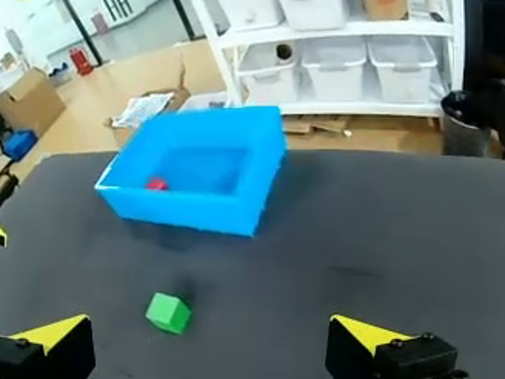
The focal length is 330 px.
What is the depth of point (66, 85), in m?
3.808
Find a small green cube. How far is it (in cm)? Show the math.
Location: (168, 313)
Endpoints: (150, 303), (188, 323)
Size in pixels = √((188 - 150)² + (323 - 303)²) = 43 px
Actual size ≈ 4.4 cm
Depth = focal length · actual size / size in pixels = 330 · 4.4 / 43 = 33.8 cm
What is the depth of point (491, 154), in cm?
104.2
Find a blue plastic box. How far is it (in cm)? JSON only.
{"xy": [216, 159], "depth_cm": 49.0}
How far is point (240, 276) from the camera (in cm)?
34.5
